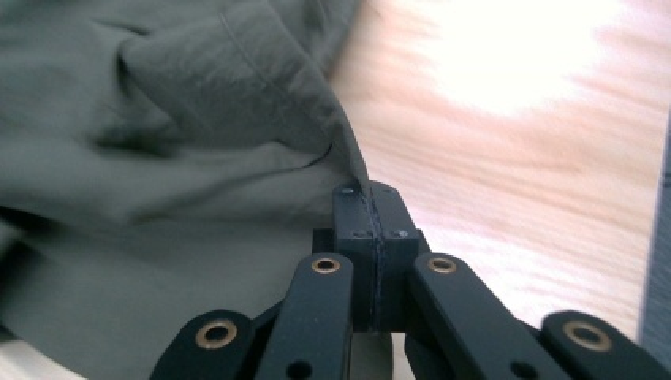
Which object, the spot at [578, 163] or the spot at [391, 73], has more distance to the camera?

the spot at [391, 73]

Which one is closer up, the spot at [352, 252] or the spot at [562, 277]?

the spot at [352, 252]

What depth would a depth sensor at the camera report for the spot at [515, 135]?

0.182 metres

